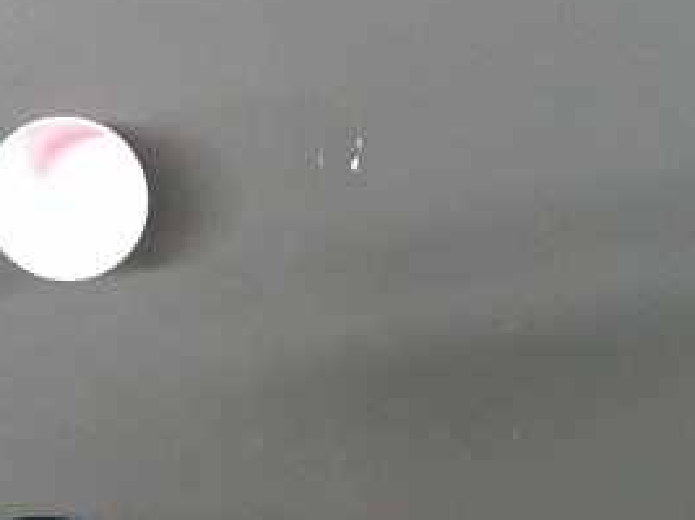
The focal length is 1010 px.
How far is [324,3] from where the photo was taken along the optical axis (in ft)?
1.724

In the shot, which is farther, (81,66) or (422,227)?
(422,227)

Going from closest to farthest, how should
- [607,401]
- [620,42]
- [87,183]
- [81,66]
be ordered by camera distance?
[87,183], [81,66], [620,42], [607,401]

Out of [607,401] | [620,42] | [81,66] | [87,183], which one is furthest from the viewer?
[607,401]

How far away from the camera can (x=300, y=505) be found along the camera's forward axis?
59.0 cm

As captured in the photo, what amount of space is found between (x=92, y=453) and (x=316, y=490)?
0.130 metres

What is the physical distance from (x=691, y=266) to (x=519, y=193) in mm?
107

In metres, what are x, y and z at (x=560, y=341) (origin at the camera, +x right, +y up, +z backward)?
(0.117, -0.045, -0.588)

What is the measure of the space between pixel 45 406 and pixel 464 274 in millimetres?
245

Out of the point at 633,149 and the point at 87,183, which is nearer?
the point at 87,183

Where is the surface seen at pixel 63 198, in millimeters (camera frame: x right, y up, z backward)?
(-131, 28, -453)

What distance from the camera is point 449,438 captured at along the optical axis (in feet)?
1.945

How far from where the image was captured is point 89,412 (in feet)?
1.832

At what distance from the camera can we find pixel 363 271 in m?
0.563

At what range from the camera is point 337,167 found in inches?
21.53

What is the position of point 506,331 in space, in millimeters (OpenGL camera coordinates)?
(86, -39, -583)

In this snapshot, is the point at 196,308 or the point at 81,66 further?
the point at 196,308

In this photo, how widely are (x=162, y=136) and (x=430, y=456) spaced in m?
0.238

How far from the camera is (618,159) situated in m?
0.568

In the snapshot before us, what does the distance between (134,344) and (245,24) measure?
0.185 metres

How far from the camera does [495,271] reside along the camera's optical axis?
573mm

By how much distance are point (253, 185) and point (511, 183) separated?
0.459 feet

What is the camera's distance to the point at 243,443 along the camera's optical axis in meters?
0.576
